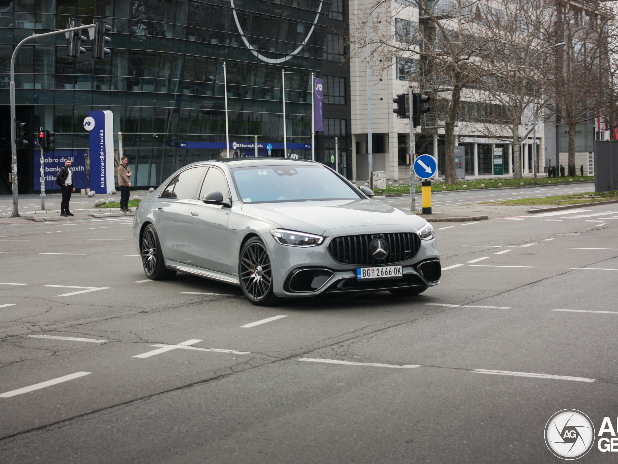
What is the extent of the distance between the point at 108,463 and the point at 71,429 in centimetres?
63

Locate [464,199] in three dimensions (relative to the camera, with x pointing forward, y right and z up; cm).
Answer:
(3465, 712, 150)

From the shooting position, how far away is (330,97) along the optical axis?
244 feet

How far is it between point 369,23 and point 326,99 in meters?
22.9

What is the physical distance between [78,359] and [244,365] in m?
1.38

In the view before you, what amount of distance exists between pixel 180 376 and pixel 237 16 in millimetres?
56216

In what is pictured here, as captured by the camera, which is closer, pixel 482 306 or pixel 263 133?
pixel 482 306

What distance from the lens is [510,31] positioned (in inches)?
1939

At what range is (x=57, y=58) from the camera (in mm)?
49819

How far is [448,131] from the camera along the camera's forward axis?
157 ft

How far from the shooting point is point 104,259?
13555 mm

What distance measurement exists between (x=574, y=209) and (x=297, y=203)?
61.5 feet

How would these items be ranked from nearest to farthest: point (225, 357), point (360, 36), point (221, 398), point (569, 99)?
point (221, 398) < point (225, 357) < point (360, 36) < point (569, 99)

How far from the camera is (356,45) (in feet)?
227

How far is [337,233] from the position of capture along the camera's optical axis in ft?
25.4

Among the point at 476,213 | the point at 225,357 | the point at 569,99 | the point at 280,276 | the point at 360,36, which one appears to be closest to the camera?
the point at 225,357

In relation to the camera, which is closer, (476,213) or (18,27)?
(476,213)

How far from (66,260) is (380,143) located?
65325 millimetres

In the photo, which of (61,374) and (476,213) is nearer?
(61,374)

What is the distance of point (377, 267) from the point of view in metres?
7.84

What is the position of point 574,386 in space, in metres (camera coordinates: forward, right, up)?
(4.88, 1.71, -1.00)

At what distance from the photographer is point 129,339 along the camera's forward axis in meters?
6.69

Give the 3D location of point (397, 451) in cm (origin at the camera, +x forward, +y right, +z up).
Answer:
(380, 44, -110)
